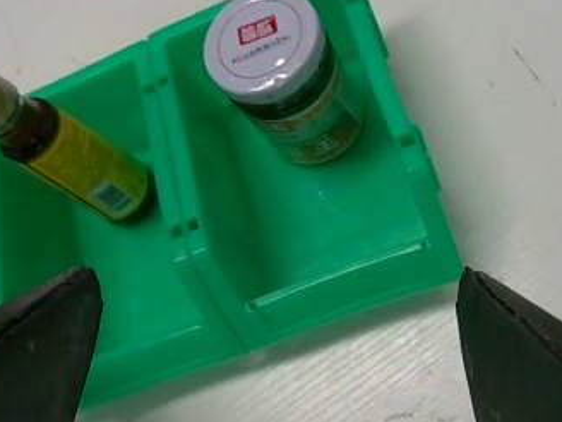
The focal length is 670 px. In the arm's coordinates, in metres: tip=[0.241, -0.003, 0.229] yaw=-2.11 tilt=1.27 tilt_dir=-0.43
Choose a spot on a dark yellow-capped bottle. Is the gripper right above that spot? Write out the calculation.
Dark yellow-capped bottle: pixel (36, 134)
Where the gripper would land: (436, 390)
Gap right in the image ≈ -0.176 m
Gap up in the image ≈ 0.119 m
Image right, in the arm's axes = (cos(yaw), sin(yaw)) = (cos(-2.11), sin(-2.11)) = (-0.513, -0.858)
Image up, in the arm's axes = (-sin(yaw), cos(yaw)) = (0.858, -0.513)
Move = gap right × image right + gap up × image up = -0.176 × (-0.513, -0.858) + 0.119 × (0.858, -0.513) = (0.192, 0.090) m
Goal = tip + move = (0.241, -0.003) + (0.192, 0.090) = (0.433, 0.087) m
Distance to move = √(0.192² + 0.090²) = 0.212 m
Lined up (within 0.02 m)? 0.212 ≥ 0.02, so no
